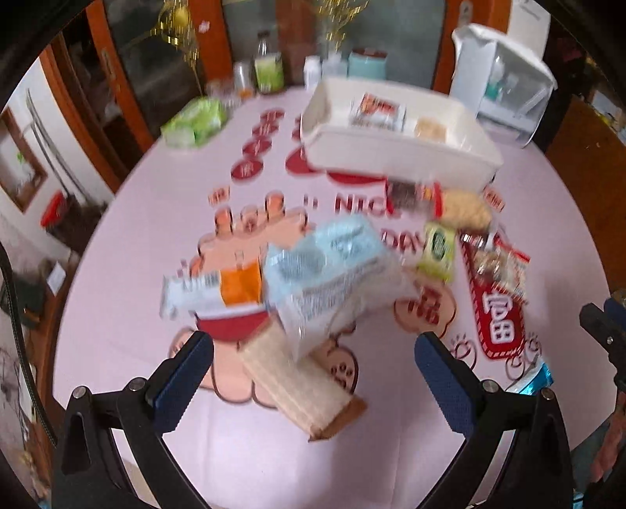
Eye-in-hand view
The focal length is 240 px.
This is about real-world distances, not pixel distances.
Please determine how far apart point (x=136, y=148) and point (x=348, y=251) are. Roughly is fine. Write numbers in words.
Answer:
One hundred seventeen centimetres.
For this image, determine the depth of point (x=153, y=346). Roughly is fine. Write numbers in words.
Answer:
Twenty-three centimetres.
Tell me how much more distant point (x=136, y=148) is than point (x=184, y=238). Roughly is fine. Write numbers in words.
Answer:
Fifty-one centimetres.
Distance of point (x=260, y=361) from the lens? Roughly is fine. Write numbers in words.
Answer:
Twenty-one centimetres.
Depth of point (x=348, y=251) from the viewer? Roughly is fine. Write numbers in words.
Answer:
Twenty-five centimetres.
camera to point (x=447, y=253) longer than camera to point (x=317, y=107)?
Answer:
No.
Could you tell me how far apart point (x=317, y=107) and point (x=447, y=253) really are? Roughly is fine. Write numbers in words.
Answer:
Thirty-three centimetres.
